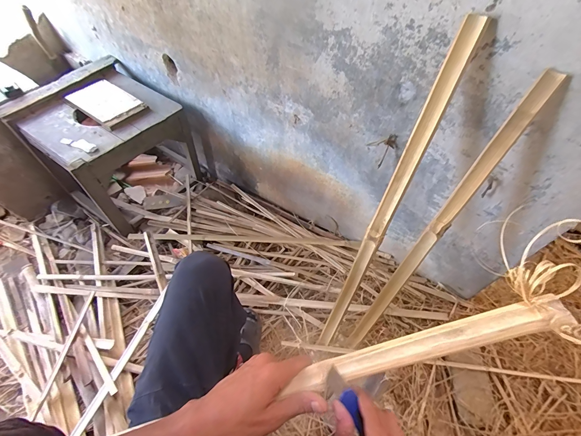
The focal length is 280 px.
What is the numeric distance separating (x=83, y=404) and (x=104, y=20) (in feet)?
3.896

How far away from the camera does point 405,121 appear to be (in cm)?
65.8

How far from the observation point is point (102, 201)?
963 mm

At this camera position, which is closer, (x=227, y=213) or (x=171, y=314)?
(x=171, y=314)

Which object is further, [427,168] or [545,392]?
[545,392]

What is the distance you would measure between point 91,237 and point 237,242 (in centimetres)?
54.6

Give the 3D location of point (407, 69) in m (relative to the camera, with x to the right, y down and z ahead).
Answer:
(0.237, -0.301, 0.574)

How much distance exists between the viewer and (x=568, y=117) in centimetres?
48.6

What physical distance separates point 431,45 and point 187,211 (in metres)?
0.962

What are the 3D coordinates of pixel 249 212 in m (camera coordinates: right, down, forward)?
(-0.172, -0.023, 1.192)

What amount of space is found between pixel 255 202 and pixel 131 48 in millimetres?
698

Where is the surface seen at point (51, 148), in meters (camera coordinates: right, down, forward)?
(-0.700, -0.204, 0.829)

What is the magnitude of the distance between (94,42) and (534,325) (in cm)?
144.6

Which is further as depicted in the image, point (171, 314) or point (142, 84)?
point (142, 84)

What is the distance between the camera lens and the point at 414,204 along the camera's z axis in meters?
0.815

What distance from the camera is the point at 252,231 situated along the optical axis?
1.124 m

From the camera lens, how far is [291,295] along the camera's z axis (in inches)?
39.65

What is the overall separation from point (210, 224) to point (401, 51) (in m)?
0.866

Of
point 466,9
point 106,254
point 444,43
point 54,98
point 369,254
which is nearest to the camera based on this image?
point 466,9

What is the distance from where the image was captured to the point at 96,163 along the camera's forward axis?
848 millimetres

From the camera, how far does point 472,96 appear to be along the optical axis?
546 mm

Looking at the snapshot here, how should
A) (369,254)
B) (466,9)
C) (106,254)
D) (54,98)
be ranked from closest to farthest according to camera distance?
1. (466,9)
2. (369,254)
3. (54,98)
4. (106,254)

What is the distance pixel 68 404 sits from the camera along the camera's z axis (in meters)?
0.779
